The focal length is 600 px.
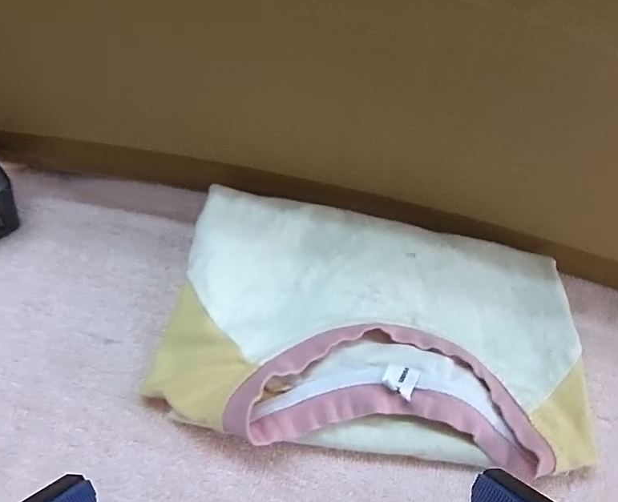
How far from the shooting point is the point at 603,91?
0.812 ft

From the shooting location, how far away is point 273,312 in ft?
0.905

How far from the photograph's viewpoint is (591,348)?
0.328m

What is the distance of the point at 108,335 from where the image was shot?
263 millimetres

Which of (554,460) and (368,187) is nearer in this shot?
(554,460)

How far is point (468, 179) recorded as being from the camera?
0.309 metres

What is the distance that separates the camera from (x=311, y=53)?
0.257 m

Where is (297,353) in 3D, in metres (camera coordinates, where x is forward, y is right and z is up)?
(0.260, -0.005, -0.045)

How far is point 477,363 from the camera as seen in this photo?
0.277 metres

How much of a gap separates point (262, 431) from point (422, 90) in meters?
0.167

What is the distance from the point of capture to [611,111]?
0.836 feet

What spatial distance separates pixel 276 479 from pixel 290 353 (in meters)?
0.057

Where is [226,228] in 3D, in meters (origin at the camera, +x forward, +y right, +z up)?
(0.300, -0.041, 0.012)

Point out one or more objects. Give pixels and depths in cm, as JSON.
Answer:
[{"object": "cardboard wall", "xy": [342, 33], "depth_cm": 24.8}, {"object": "folded shirt", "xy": [374, 345], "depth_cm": 27.6}]

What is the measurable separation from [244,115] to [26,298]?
5.40 inches

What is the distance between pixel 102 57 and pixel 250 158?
0.094 m

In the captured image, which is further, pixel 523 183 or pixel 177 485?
pixel 523 183
